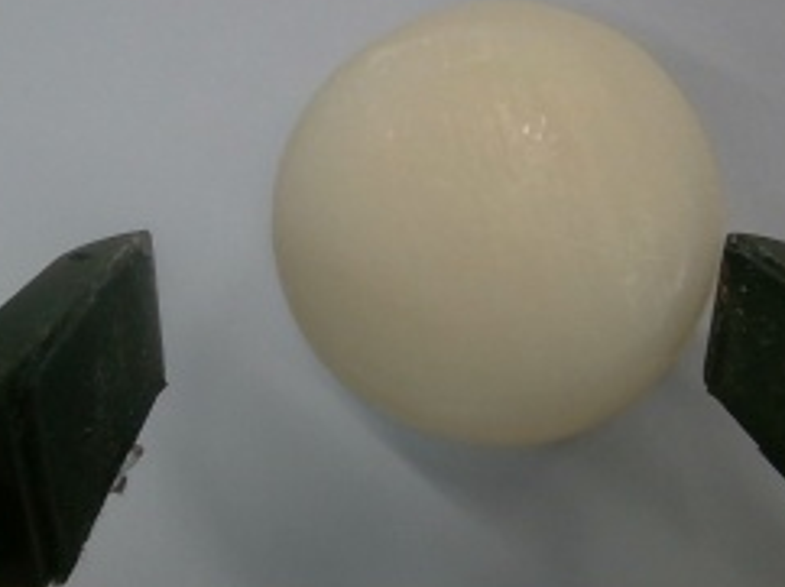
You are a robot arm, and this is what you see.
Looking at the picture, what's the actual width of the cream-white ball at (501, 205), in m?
About 0.06 metres.
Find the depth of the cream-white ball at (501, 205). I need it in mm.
That's 93 millimetres.
